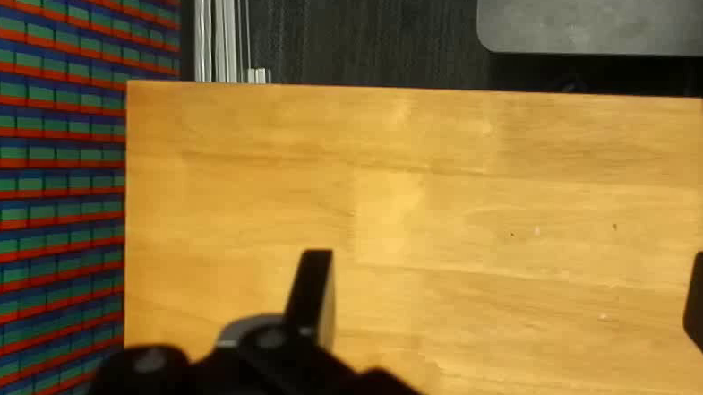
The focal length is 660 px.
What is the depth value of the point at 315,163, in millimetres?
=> Estimated at 563 millimetres.
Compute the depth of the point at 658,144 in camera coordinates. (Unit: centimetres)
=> Approximately 47.6 centimetres.
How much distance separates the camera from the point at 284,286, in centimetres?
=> Estimated at 57.8 centimetres.
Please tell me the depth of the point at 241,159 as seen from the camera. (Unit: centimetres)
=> 58.4 centimetres, roughly.
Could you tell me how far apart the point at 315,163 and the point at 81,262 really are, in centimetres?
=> That's roughly 59.7 centimetres.
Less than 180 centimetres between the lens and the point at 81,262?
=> yes
